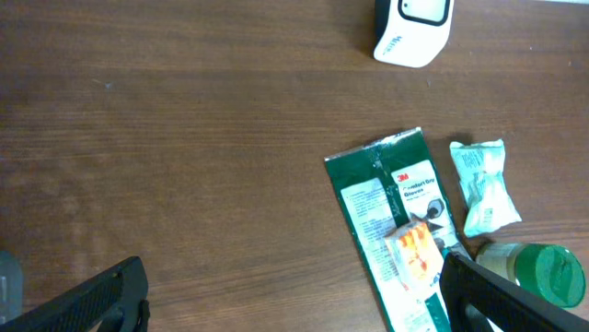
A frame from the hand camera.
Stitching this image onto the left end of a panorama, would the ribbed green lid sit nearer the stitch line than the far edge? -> yes
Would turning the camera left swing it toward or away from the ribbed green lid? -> away from
